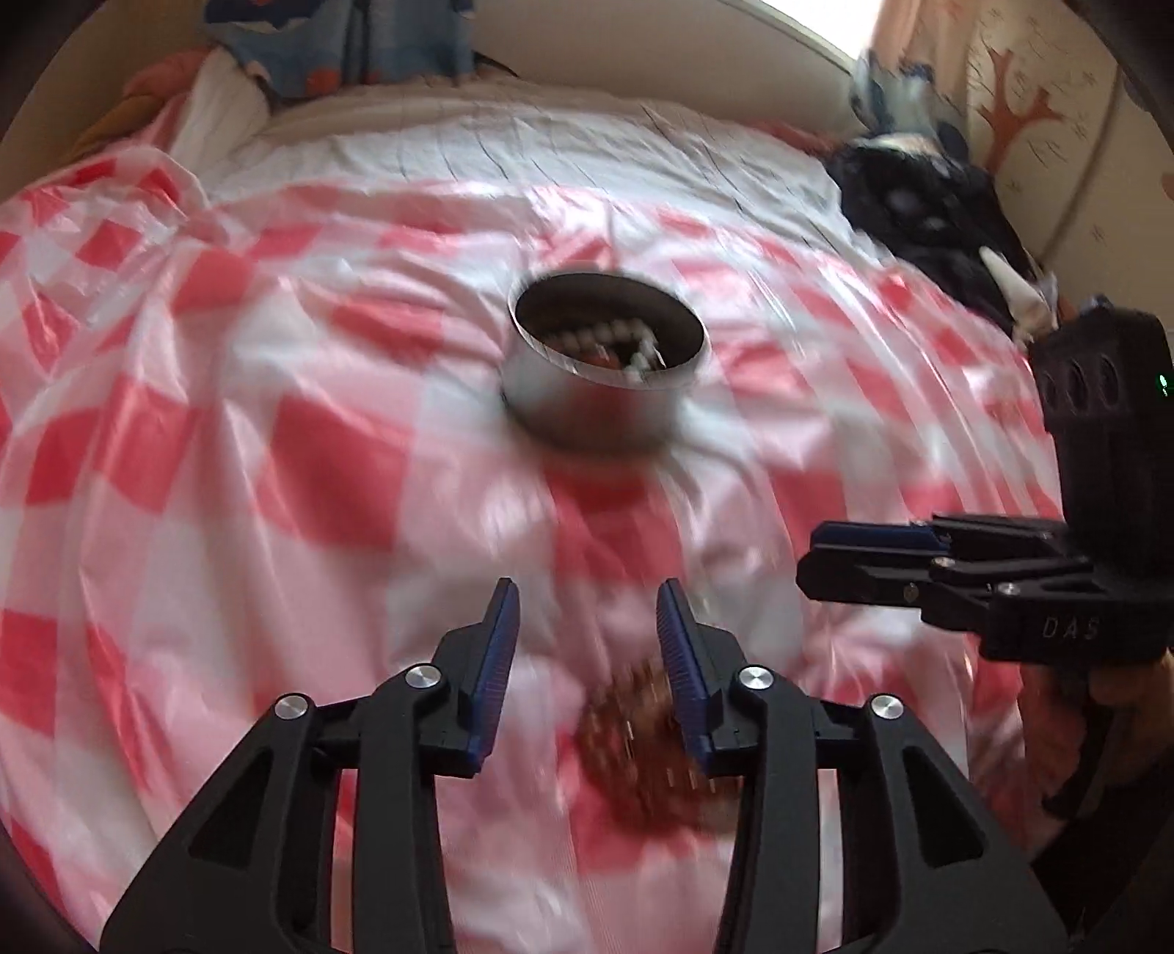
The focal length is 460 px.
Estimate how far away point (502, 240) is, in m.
0.29
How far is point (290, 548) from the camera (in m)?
0.13
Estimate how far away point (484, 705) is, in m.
0.07
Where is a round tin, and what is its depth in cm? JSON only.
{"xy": [602, 382], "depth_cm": 18.0}
